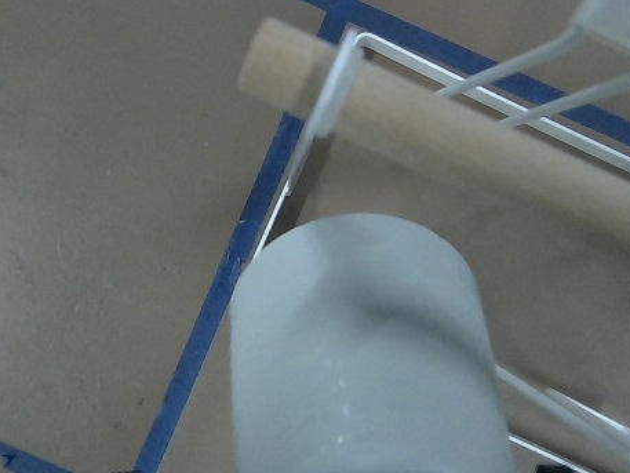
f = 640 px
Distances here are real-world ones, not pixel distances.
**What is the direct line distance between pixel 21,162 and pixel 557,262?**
0.239 m

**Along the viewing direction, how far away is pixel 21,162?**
0.274 m

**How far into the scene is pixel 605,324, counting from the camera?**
0.288 m

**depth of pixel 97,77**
0.277 m

